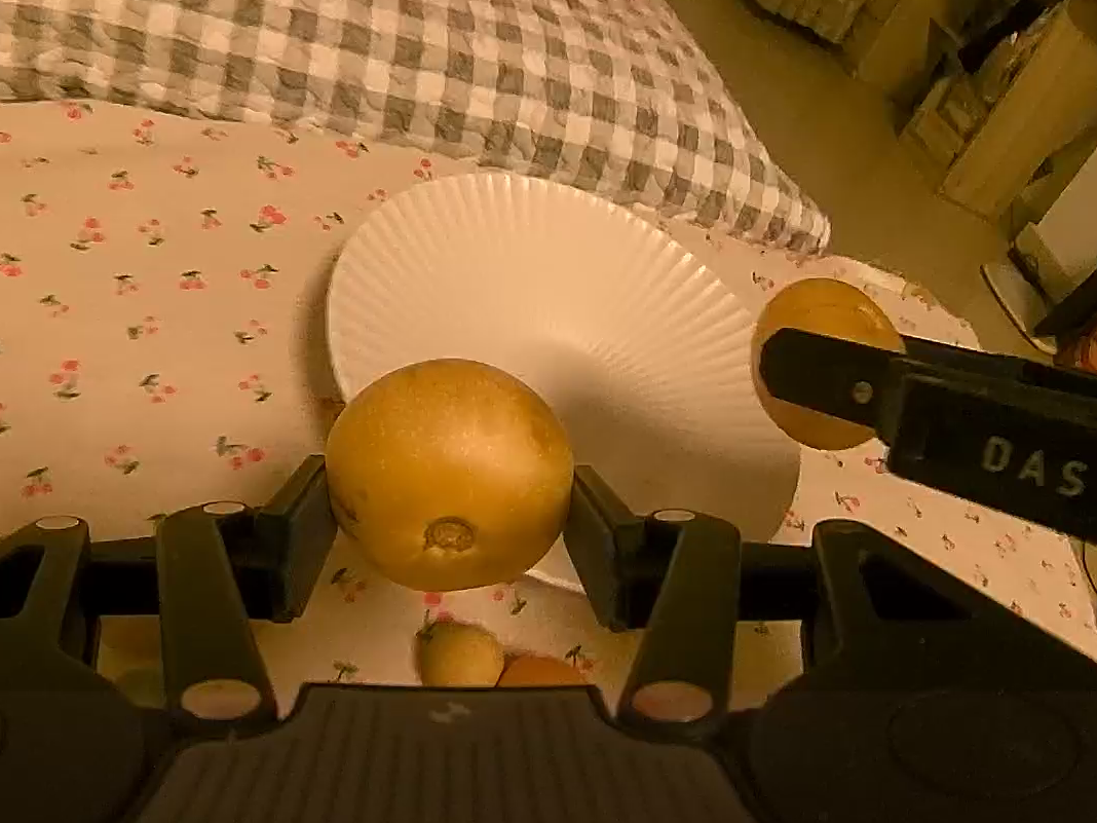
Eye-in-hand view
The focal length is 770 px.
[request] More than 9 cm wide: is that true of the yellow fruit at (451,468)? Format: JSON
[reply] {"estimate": false}
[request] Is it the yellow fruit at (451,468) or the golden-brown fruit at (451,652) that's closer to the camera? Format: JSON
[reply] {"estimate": "yellow fruit"}
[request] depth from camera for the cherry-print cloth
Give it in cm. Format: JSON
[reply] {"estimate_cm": 28.3}
